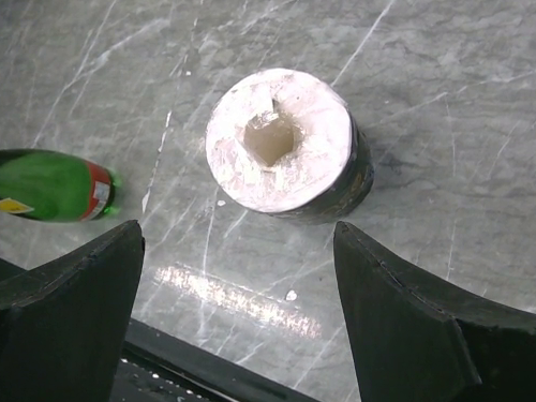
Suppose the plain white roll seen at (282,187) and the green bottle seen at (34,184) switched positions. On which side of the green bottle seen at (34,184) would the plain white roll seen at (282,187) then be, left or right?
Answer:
left
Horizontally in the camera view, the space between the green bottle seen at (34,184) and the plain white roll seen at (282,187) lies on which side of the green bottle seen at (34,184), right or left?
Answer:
right
